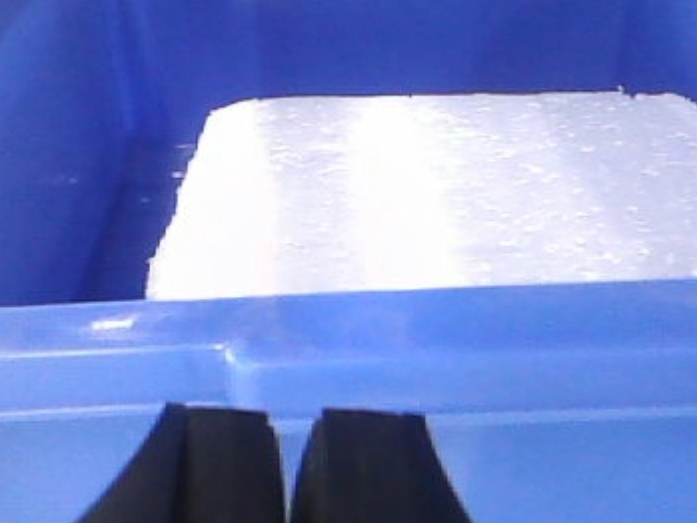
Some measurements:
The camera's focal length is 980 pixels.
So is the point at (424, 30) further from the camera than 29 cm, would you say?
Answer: yes
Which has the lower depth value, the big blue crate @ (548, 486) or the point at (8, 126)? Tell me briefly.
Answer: The big blue crate @ (548, 486) is closer to the camera.
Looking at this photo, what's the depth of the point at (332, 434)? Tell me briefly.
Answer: Roughly 10.8 cm.
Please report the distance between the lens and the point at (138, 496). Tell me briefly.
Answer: 9.4 cm.
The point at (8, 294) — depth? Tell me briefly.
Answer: It's roughly 36.0 cm from the lens.
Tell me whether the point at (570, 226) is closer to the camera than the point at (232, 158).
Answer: yes
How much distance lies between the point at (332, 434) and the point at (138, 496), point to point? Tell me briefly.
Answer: approx 2.4 cm
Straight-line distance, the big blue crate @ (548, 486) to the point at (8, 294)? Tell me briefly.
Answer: Straight line: 23.0 cm.
